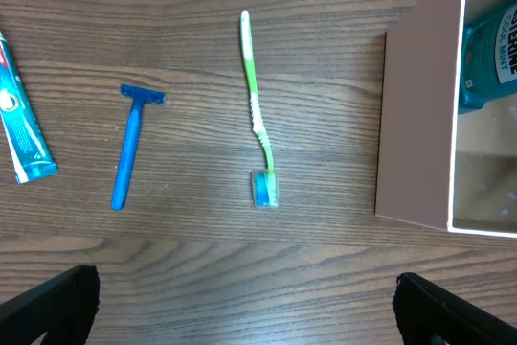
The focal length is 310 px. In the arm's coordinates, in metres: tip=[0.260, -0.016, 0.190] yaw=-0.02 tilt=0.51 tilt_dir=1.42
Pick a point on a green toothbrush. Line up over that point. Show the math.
Green toothbrush: pixel (264, 176)
Spot straight below the gripper: (227, 218)
Offset right in the image ≈ 0.033 m
Offset up in the image ≈ 0.040 m
Image right, in the arm's axes = (cos(yaw), sin(yaw)) = (cos(-0.02), sin(-0.02)) = (1.000, -0.020)
Image up, in the arm's axes = (-sin(yaw), cos(yaw)) = (0.020, 1.000)
Move = offset right × image right + offset up × image up = 0.033 × (1.000, -0.020) + 0.040 × (0.020, 1.000) = (0.034, 0.039) m
Goal = tip + move = (0.260, -0.016) + (0.034, 0.039) = (0.294, 0.023) m
Length of the move = √(0.034² + 0.039²) = 0.052 m
Lined up to begin with (within 0.02 m)? 0.052 ≥ 0.02, so no
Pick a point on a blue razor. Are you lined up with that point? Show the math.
Blue razor: pixel (145, 96)
Spot straight below the gripper: (227, 218)
Offset right in the image ≈ -0.076 m
Offset up in the image ≈ 0.110 m
Image right, in the arm's axes = (cos(yaw), sin(yaw)) = (cos(-0.02), sin(-0.02)) = (1.000, -0.020)
Image up, in the arm's axes = (-sin(yaw), cos(yaw)) = (0.020, 1.000)
Move = offset right × image right + offset up × image up = -0.076 × (1.000, -0.020) + 0.110 × (0.020, 1.000) = (-0.074, 0.112) m
Goal = tip + move = (0.260, -0.016) + (-0.074, 0.112) = (0.186, 0.096) m
Length of the move = √((-0.074)² + 0.112²) = 0.134 m
Lined up (within 0.02 m)? 0.134 ≥ 0.02, so no
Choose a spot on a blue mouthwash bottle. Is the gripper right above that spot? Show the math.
Blue mouthwash bottle: pixel (506, 39)
Spot straight below the gripper: (227, 218)
Offset right in the image ≈ 0.203 m
Offset up in the image ≈ 0.142 m
Image right, in the arm's axes = (cos(yaw), sin(yaw)) = (cos(-0.02), sin(-0.02)) = (1.000, -0.020)
Image up, in the arm's axes = (-sin(yaw), cos(yaw)) = (0.020, 1.000)
Move = offset right × image right + offset up × image up = 0.203 × (1.000, -0.020) + 0.142 × (0.020, 1.000) = (0.206, 0.138) m
Goal = tip + move = (0.260, -0.016) + (0.206, 0.138) = (0.466, 0.122) m
Length of the move = √(0.206² + 0.138²) = 0.248 m
Lined up (within 0.02 m)? 0.248 ≥ 0.02, so no
